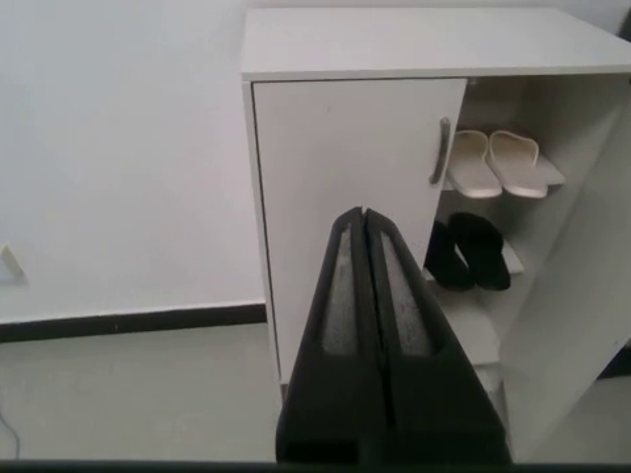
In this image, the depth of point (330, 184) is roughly 53.8 cm.
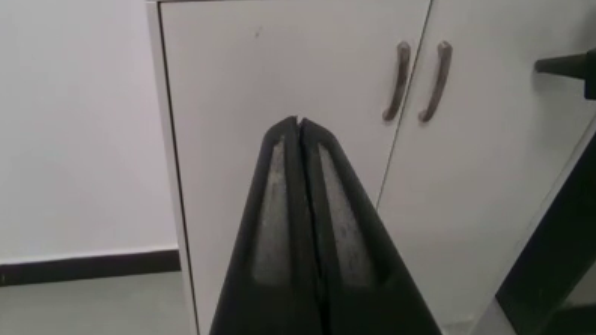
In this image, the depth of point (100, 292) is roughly 100.5 cm.
